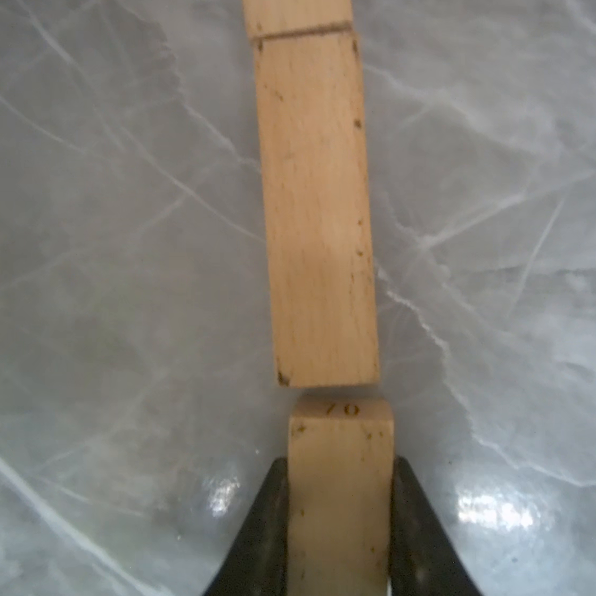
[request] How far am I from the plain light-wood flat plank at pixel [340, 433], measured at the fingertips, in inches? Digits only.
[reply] 0.8
